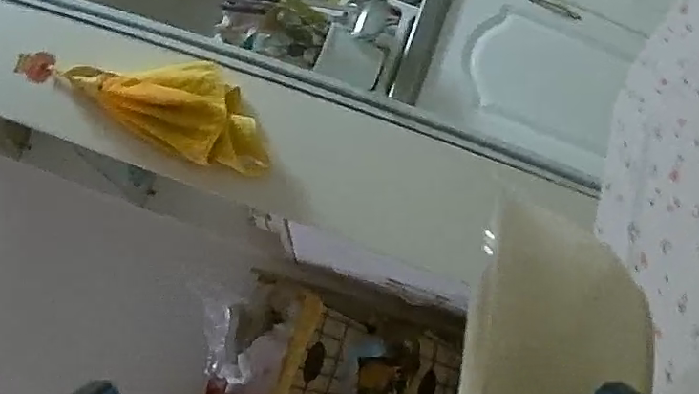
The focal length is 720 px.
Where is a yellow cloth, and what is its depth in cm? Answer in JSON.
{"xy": [184, 108], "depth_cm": 98.0}
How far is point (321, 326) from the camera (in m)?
1.494
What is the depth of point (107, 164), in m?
1.590
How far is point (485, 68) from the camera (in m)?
1.328
